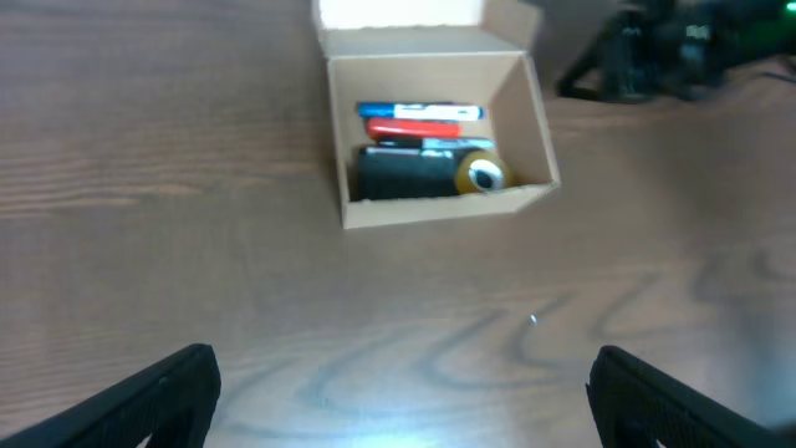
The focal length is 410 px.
The box seen at (x=416, y=50) is on the left or the right of the end effector? Answer: right
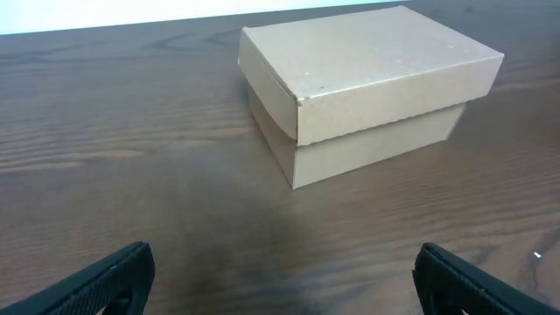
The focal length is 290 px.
The box seen at (x=364, y=78) is on the left or the right of the end effector? Answer: right
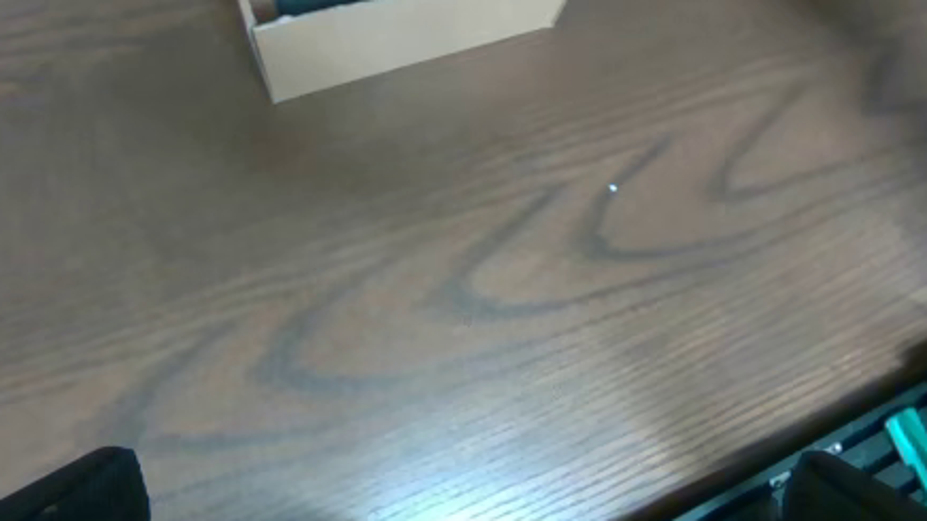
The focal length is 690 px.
The box seen at (x=341, y=43) is on the left or the right of the end effector? Answer: left
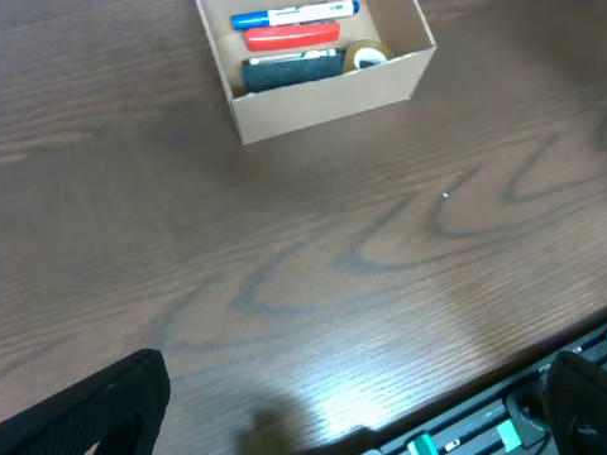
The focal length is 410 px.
The box seen at (x=283, y=109) is on the left or the right of the end effector? Answer: left
